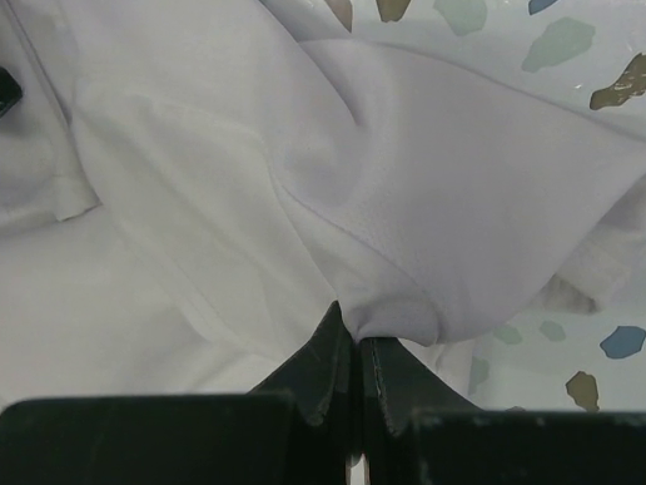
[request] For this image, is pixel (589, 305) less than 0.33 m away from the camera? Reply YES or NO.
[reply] YES
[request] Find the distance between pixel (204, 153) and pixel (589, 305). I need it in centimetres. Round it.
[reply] ~14 cm
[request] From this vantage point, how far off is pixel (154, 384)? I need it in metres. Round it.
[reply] ~0.23 m
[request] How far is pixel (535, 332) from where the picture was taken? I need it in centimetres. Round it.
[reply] ~18 cm
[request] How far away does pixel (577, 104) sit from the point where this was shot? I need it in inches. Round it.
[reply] ~6 in
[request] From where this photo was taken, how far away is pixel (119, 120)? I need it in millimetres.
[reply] ~180 mm
